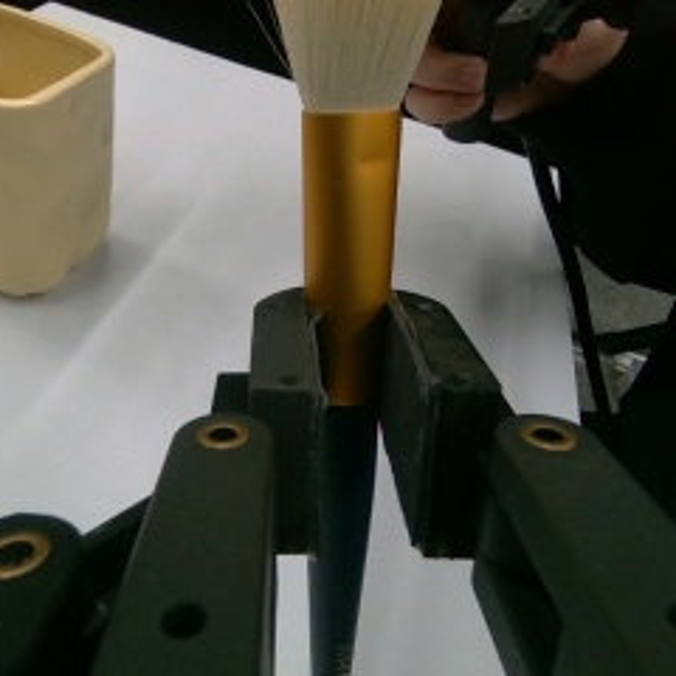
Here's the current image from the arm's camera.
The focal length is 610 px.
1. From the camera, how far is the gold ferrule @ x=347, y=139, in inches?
3.3
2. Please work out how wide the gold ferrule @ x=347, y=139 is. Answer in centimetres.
1.3
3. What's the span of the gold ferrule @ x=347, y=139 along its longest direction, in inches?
1.7
